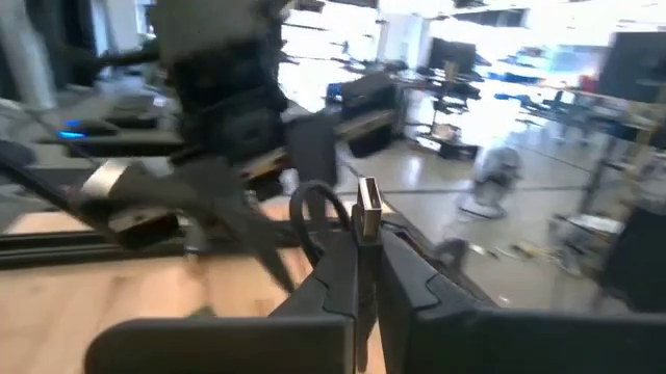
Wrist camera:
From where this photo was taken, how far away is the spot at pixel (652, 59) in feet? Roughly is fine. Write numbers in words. seven feet
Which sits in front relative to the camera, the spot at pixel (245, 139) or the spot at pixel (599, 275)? the spot at pixel (245, 139)
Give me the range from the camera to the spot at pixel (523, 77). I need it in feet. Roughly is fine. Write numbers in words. fifteen feet
